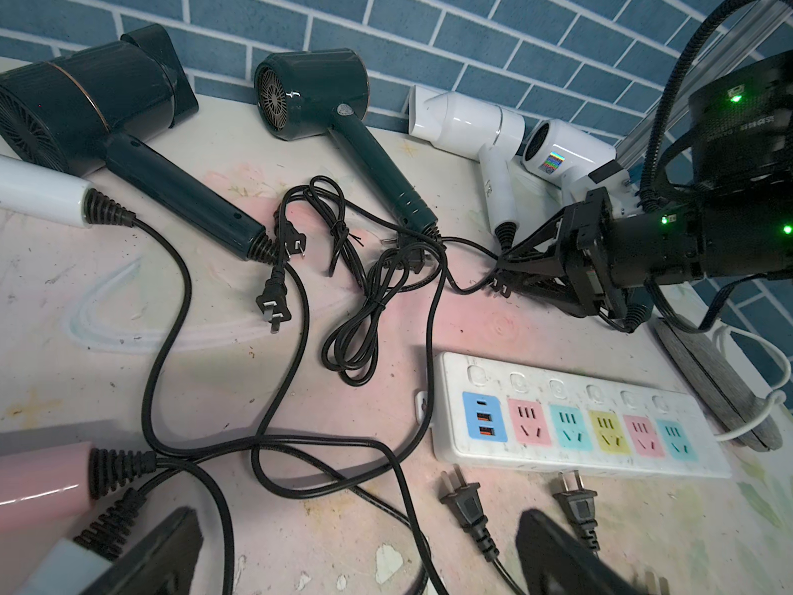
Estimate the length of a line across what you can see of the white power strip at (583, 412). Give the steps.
True size ≈ 8.1 cm
Endpoints: (578, 469), (587, 377)
Size in pixels = √((587 - 578)² + (469 - 377)²) = 92 px
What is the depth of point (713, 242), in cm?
21.9
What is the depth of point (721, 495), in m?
0.335
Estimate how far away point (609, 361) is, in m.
0.374
